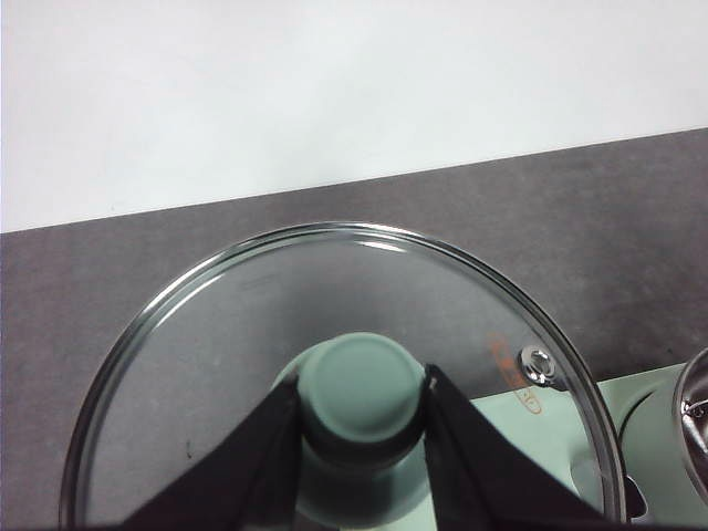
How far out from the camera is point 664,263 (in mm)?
546

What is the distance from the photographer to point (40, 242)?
1.802 feet

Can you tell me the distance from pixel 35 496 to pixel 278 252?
1.235 ft

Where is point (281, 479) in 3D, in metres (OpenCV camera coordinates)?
(-0.016, 0.041, 0.097)

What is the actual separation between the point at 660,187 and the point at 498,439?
0.63 meters

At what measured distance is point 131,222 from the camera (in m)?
0.57

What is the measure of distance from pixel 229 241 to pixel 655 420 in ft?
1.40

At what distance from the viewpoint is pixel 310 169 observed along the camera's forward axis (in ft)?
1.92

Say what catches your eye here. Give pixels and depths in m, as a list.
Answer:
- lid [222, 366]: 0.171 m

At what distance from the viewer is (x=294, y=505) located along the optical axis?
11.0 cm

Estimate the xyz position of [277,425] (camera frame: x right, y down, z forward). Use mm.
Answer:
(-16, 30, 94)

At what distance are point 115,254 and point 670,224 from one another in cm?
62.0

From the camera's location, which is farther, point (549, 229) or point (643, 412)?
point (549, 229)

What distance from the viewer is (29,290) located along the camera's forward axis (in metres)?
0.52

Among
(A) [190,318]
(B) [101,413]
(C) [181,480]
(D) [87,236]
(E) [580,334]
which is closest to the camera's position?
(C) [181,480]

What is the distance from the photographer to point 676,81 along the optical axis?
0.60 m

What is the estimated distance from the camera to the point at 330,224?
7.21 inches

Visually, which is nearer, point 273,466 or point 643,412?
point 273,466
